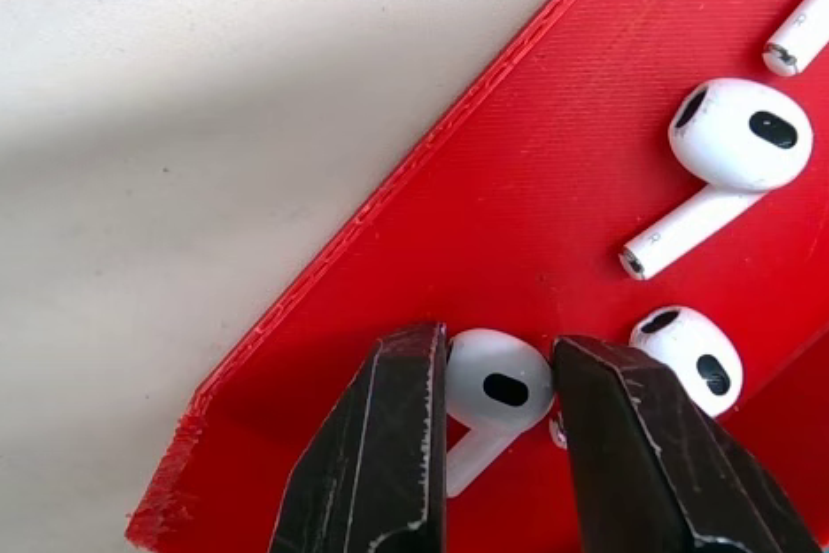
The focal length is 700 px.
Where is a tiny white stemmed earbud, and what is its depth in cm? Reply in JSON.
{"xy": [741, 135], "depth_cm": 9.0}
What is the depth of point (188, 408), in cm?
10.8
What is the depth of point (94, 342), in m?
0.10
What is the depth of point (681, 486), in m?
0.07
